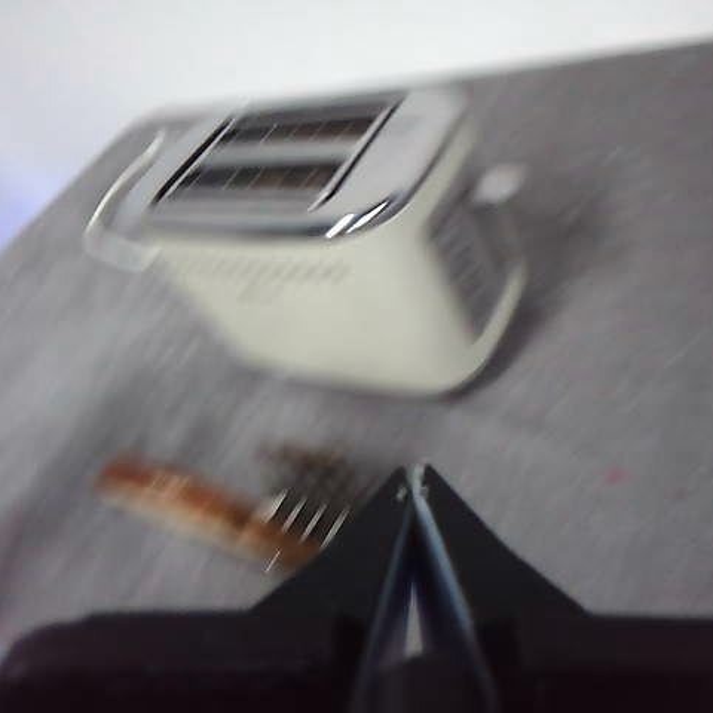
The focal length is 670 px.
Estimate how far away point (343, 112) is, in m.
0.451
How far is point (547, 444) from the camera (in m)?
0.441
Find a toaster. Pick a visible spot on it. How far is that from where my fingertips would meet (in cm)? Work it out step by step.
Where the fingertips would meet: at (419, 515), depth ≈ 12.3 cm
Toaster: at (331, 230), depth ≈ 37.3 cm
Forward = object depth - fingertip depth = 37.3 - 12.3 = 25.0 cm
Right of the fingertips ≈ -4.7 cm
Down from the fingertips ≈ -9.9 cm
Distance = sqrt(forward^2 + right^2 + down^2) = sqrt(25.0^2 + (-4.7)^2 + (-9.9)^2) = 27.3 cm
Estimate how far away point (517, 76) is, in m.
0.769
